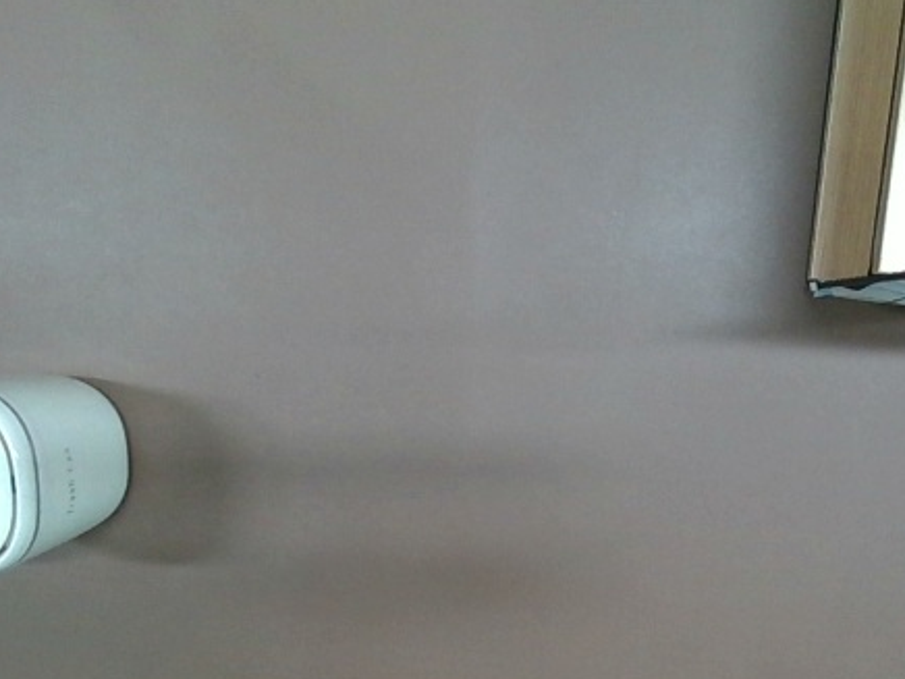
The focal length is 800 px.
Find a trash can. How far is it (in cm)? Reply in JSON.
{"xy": [11, 466], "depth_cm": 50.6}
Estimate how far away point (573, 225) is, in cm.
59.1
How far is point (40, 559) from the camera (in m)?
0.659
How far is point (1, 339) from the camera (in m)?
0.626
